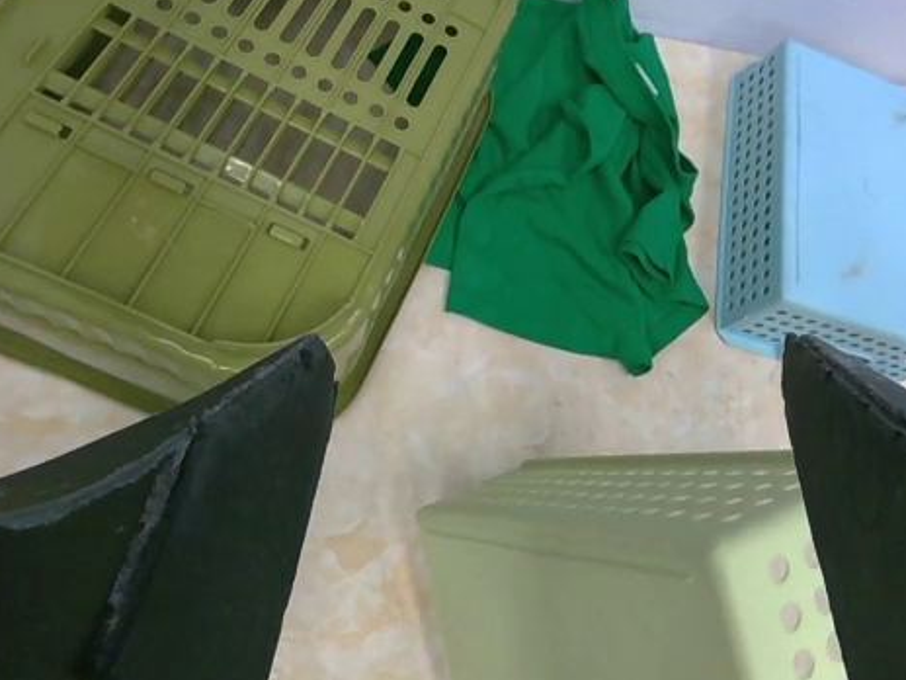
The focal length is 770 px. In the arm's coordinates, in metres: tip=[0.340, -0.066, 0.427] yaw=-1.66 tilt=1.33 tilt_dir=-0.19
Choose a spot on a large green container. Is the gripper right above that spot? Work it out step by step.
Large green container: at (612, 589)
Where the gripper would land: (343, 535)
Error right in the picture: about 0.094 m
Error up in the picture: about -0.037 m
Picture right, in the arm's axes = (cos(yaw), sin(yaw)) = (cos(-1.66), sin(-1.66)) = (-0.089, -0.996)
Picture up, in the arm's axes = (-sin(yaw), cos(yaw)) = (0.996, -0.089)
Move = error right * picture right + error up * picture up = 0.094 * (-0.089, -0.996) + (-0.037) * (0.996, -0.089) = (-0.045, -0.090) m
Goal = tip + move = (0.340, -0.066) + (-0.045, -0.090) = (0.295, -0.156) m
Distance to move = sqrt((-0.045)^2 + (-0.090)^2) = 0.101 m
Lined up (within 0.02 m)? 0.101 >= 0.02, so no
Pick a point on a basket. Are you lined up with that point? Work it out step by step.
Basket: at (204, 129)
Where the gripper would land: (343, 535)
Error right in the picture: about -0.110 m
Error up in the picture: about 0.184 m
Picture right, in the arm's axes = (cos(yaw), sin(yaw)) = (cos(-1.66), sin(-1.66)) = (-0.089, -0.996)
Picture up, in the arm's axes = (-sin(yaw), cos(yaw)) = (0.996, -0.089)
Move = error right * picture right + error up * picture up = -0.110 * (-0.089, -0.996) + 0.184 * (0.996, -0.089) = (0.193, 0.093) m
Goal = tip + move = (0.340, -0.066) + (0.193, 0.093) = (0.533, 0.027) m
Distance to move = sqrt(0.193^2 + 0.093^2) = 0.214 m
Lined up (within 0.02 m)? 0.214 >= 0.02, so no
